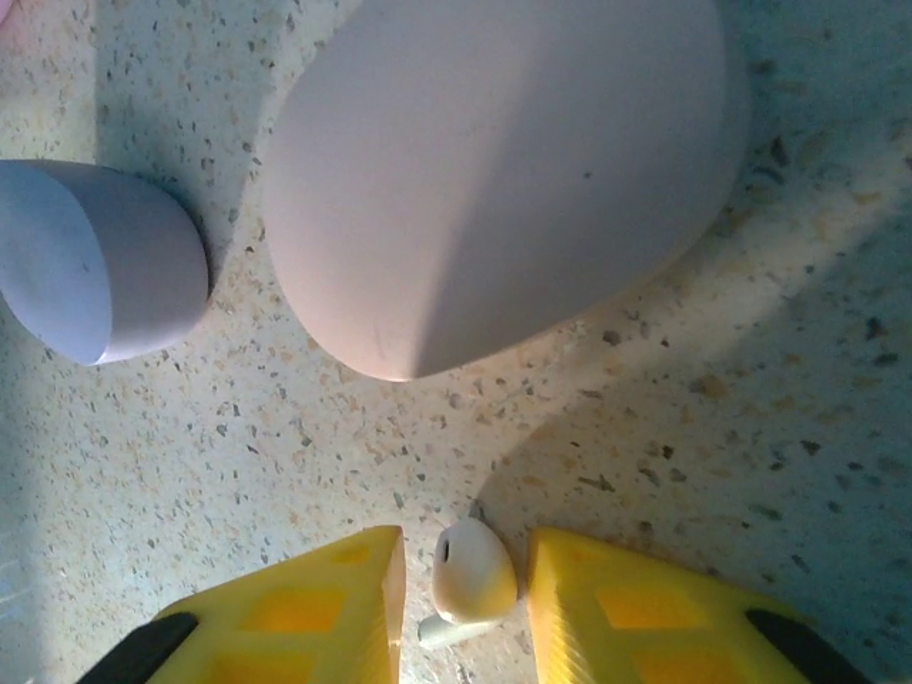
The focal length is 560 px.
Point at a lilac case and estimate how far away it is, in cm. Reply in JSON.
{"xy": [100, 257], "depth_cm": 10.4}
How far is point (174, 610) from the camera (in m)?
0.065
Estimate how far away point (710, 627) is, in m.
0.060
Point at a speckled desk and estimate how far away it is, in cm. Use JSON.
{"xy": [684, 371], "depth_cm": 7.2}
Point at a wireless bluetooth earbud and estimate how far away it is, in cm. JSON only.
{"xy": [475, 567], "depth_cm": 8.9}
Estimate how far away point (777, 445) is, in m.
0.068
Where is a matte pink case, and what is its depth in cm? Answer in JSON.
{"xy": [499, 171], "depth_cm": 5.2}
